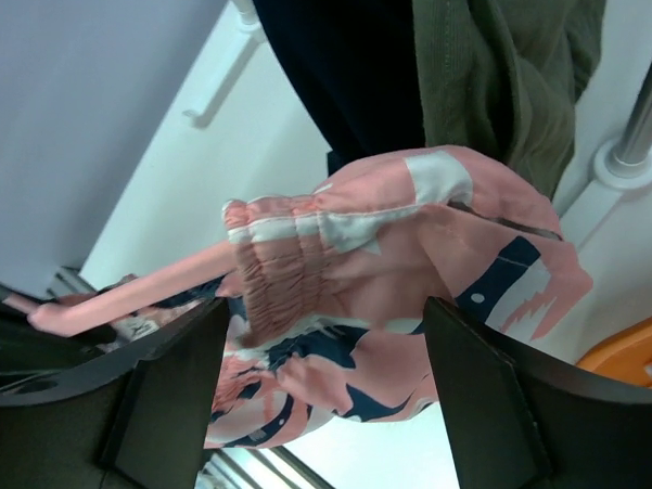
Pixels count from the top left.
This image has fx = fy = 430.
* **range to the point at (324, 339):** 162 millimeters
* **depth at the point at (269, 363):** 172 millimeters
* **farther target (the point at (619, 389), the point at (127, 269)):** The point at (127, 269)
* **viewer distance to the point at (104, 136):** 667 millimeters
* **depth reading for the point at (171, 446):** 99 millimeters
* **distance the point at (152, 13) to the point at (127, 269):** 389 millimeters
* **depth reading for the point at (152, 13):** 644 millimeters
